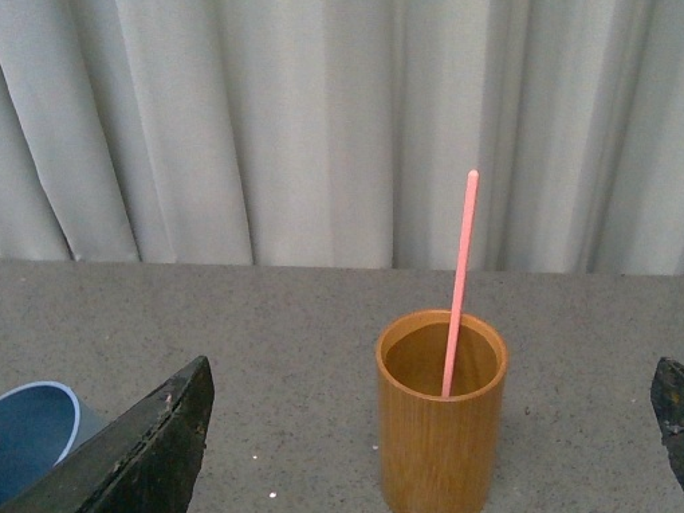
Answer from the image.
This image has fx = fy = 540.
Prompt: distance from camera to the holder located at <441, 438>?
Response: 0.312 m

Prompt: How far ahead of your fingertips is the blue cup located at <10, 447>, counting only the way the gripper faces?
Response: 0.149 m

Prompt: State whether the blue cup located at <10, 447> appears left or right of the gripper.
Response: Left

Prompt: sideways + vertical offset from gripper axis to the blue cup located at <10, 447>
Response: Left: 0.241 m; down: 0.204 m

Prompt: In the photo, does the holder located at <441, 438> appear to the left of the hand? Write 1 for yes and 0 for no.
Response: 0

